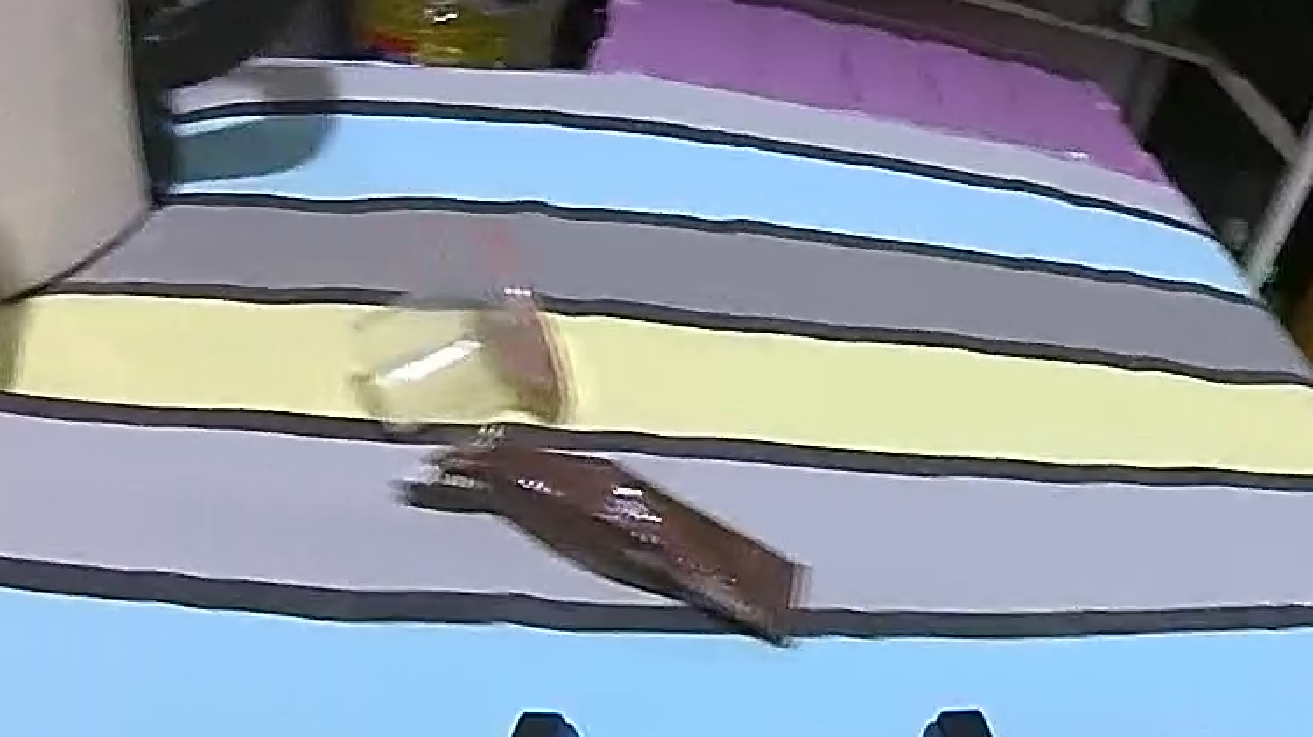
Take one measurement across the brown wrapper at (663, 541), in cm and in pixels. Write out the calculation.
Actual span ≈ 8.3 cm
Edge pixels: (445, 450), (797, 598)
Apparent span = √((797 − 445)² + (598 − 450)²) = 382 px
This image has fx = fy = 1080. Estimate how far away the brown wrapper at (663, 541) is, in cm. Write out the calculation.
Depth = focal length × actual span ÷ apparent span = 1080 × 8.3 ÷ 382 = 23.5 cm
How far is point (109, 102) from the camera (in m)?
0.249
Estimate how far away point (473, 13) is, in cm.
111.5
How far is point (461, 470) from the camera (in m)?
0.222
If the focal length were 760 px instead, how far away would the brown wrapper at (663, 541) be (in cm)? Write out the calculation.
Depth = focal length × actual span ÷ apparent span = 760 × 8.3 ÷ 382 = 16.5 cm
